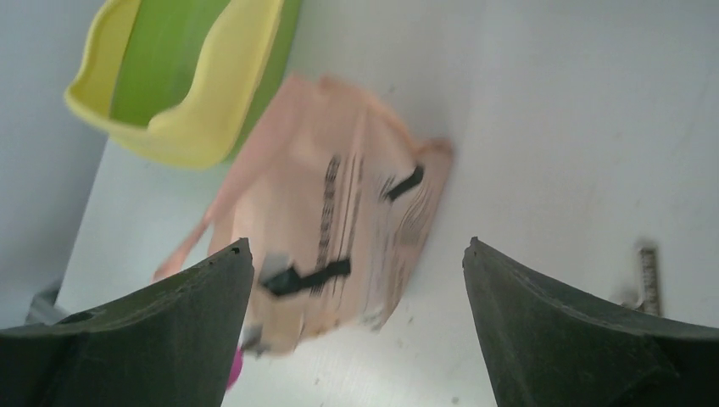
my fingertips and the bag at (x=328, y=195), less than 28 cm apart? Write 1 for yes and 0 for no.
1
